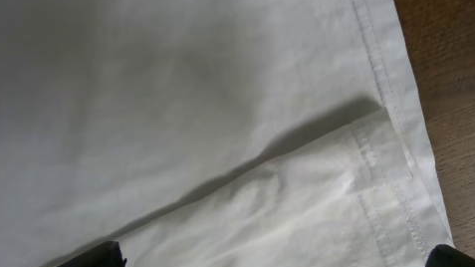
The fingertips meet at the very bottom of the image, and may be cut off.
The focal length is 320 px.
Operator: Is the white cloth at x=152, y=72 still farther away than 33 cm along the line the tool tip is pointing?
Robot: No.
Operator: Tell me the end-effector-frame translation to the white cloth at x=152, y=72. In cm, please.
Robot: 8.1 left, 2.5 up, 13.8 forward
